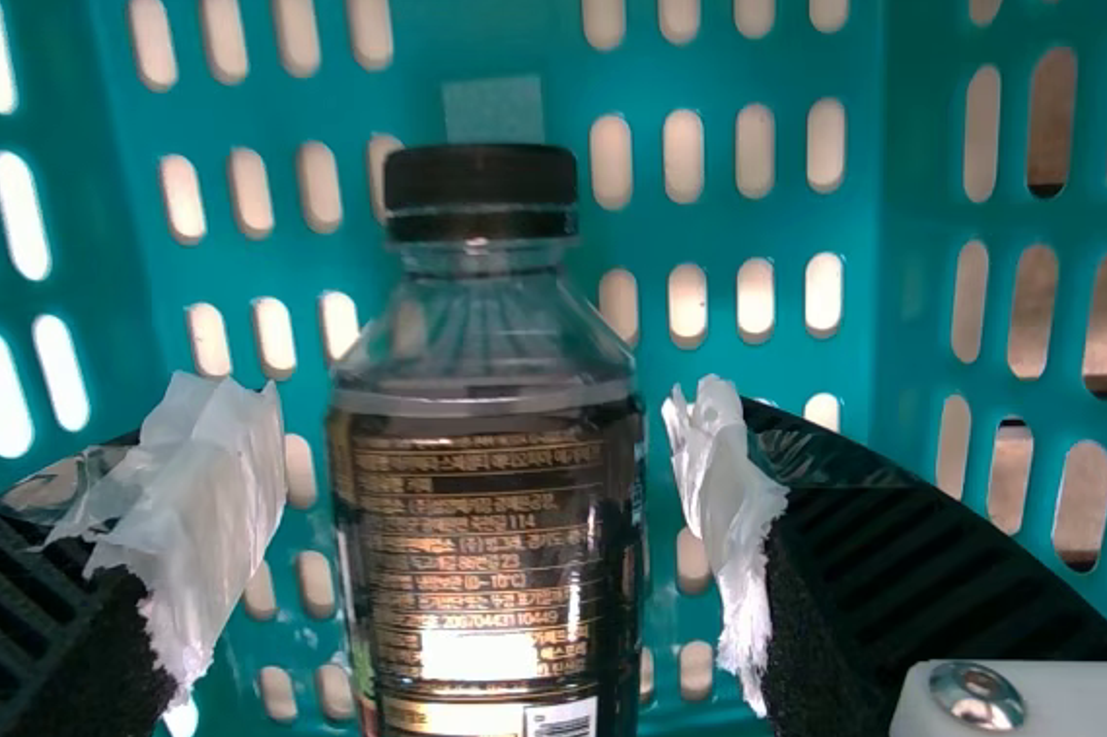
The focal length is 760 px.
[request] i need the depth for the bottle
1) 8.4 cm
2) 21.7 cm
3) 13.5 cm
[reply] 3
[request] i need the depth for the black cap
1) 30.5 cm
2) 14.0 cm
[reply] 2
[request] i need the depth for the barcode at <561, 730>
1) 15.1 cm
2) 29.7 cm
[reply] 1
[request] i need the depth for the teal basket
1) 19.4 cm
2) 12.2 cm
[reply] 1
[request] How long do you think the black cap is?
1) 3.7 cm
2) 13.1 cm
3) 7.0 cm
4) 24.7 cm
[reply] 1
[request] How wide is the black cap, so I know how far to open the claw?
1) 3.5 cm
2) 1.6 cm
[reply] 2
